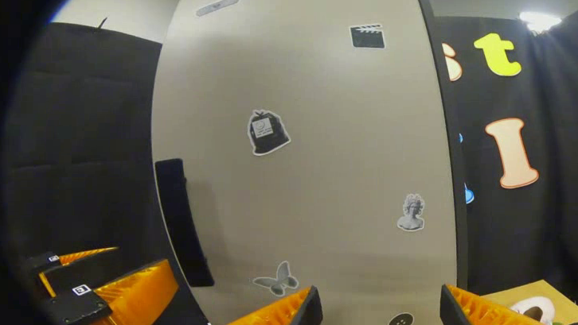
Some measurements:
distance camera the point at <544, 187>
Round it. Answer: 58cm.
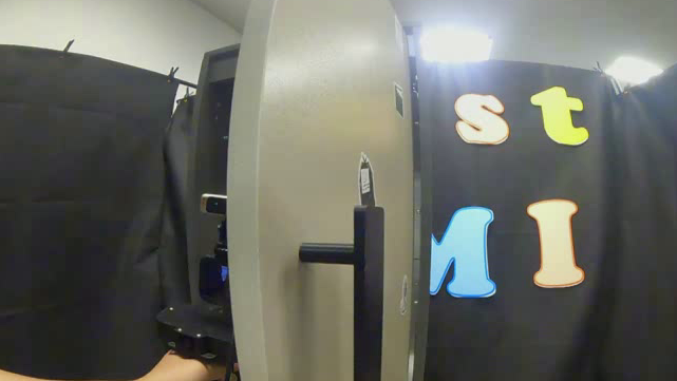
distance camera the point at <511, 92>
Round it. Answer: 110cm.
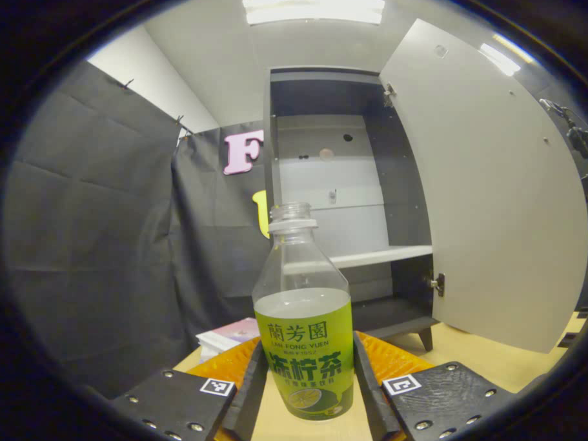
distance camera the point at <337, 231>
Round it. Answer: 71cm.
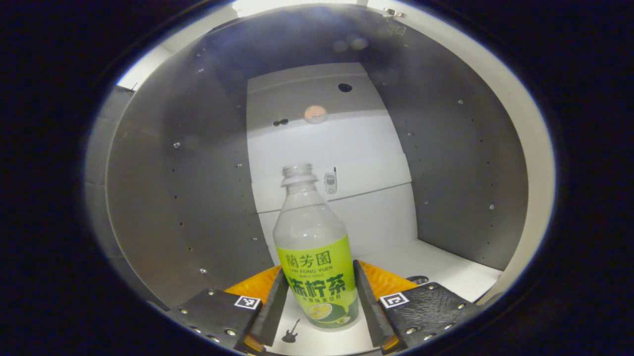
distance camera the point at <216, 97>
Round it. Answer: 22cm.
